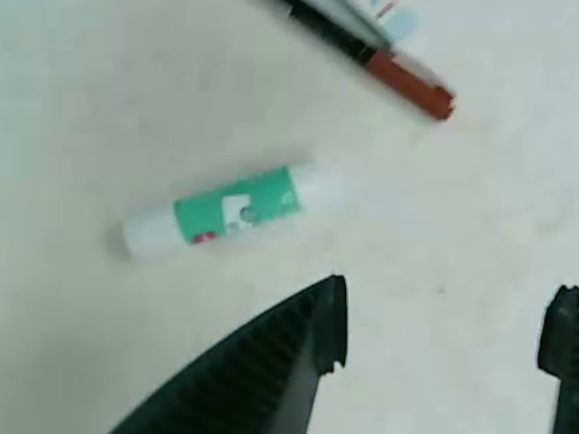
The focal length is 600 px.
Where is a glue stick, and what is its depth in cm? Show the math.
Location: (230, 208)
Endpoints: (126, 242), (326, 177)
Apparent size = √((326 - 126)² + (242 - 177)²) = 210 px
Actual size ≈ 8.7 cm
Depth = focal length × actual size / apparent size = 600 × 8.7 / 210 = 24.9 cm
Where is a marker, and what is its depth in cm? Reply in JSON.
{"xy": [408, 78], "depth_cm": 26.1}
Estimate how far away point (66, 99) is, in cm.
26.5
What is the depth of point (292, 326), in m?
0.120
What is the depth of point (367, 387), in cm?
24.9
